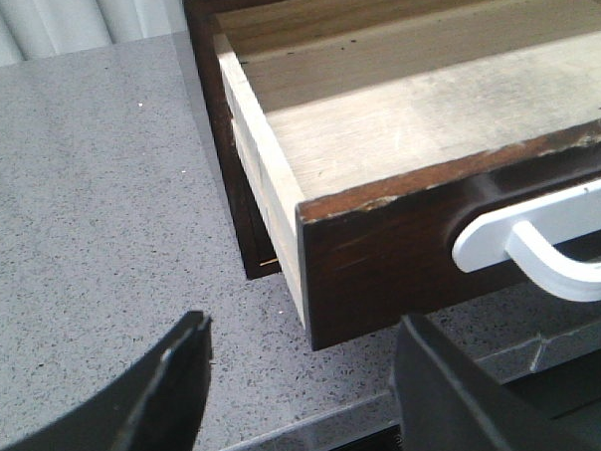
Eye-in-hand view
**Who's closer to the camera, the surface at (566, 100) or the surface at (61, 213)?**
the surface at (566, 100)

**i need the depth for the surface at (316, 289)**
17.4 cm

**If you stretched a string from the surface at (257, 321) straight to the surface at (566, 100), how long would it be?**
25.0 cm

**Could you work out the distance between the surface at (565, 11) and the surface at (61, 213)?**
46.0 cm

